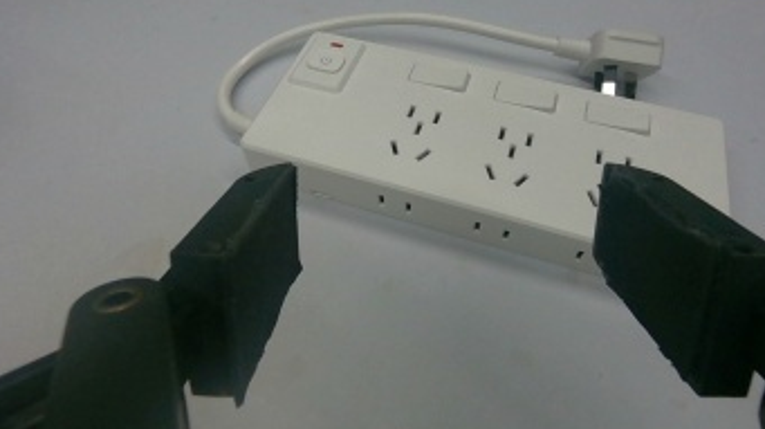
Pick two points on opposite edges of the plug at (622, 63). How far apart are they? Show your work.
True span ≈ 3.6 cm
Opposite edges: (587, 58), (658, 68)
Apparent span = √((658 - 587)² + (68 - 58)²) = 72 px
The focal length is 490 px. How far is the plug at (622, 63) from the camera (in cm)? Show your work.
Depth = focal length · true span / apparent span = 490 · 3.6 / 72 = 24.5 cm
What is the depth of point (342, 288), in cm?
20.7
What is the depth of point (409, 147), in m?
0.220
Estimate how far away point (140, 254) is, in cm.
21.7
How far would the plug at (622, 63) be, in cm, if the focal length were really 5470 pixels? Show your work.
Depth = focal length · true span / apparent span = 5470 · 3.6 / 72 = 273.5 cm
